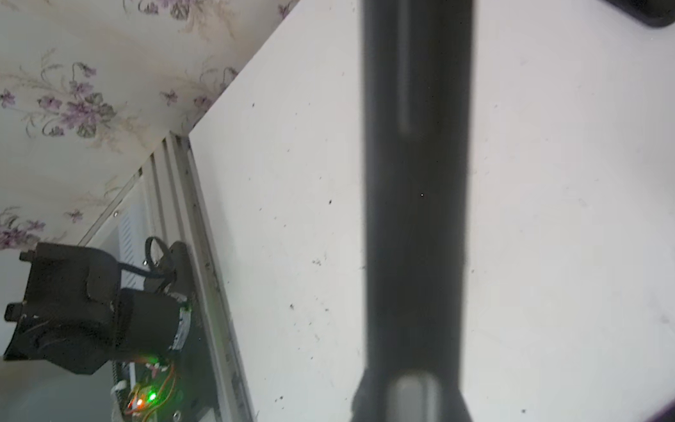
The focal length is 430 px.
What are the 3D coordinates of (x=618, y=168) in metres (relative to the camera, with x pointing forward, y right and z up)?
(0.251, 0.180, 0.025)

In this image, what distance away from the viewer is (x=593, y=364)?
23.6cm

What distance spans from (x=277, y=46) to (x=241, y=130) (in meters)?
0.120

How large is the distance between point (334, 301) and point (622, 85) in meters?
0.271

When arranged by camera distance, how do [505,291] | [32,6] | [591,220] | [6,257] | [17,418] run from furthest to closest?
[17,418], [32,6], [6,257], [505,291], [591,220]

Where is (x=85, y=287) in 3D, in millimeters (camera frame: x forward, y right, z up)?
(415, -208, -57)

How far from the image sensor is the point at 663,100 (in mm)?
242

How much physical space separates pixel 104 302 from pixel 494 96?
1.214ft

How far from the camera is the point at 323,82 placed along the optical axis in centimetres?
48.9

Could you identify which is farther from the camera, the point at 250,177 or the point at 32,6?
the point at 32,6

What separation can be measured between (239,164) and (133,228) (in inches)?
8.52

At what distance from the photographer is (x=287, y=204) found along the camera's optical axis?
0.463m

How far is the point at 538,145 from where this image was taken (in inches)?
11.51

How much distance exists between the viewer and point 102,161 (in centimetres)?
70.9

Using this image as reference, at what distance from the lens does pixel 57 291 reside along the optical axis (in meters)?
0.403

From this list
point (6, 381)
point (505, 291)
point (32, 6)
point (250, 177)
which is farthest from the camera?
point (6, 381)

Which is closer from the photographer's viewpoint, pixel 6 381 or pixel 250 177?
pixel 250 177

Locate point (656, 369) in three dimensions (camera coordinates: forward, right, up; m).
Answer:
(0.215, 0.168, -0.078)

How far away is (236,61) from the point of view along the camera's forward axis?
677 mm

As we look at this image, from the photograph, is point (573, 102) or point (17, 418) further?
point (17, 418)

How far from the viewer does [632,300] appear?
229 mm

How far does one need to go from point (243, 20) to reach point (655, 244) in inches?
23.53

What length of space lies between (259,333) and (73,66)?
0.437m
